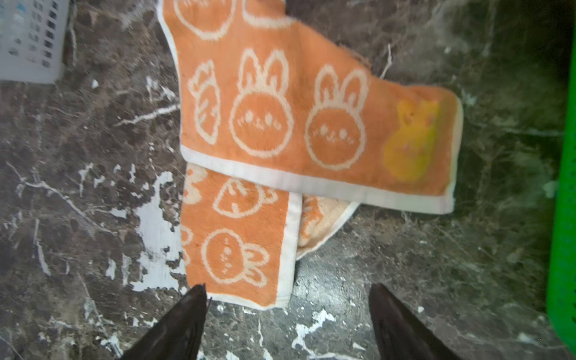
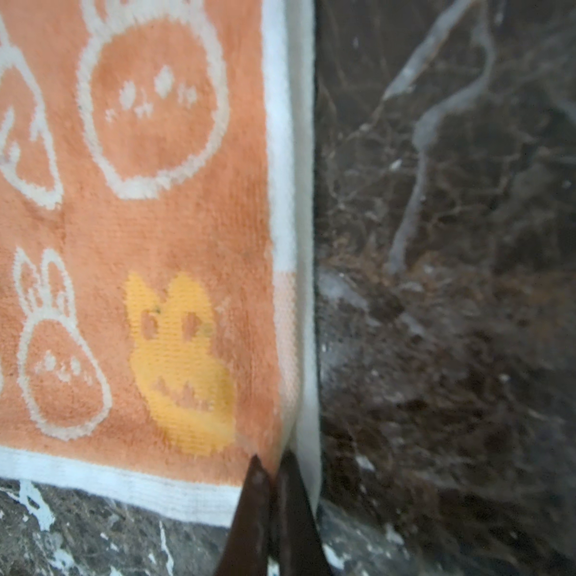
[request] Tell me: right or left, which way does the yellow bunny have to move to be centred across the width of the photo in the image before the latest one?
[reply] Left.
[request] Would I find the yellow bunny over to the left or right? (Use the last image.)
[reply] Left.
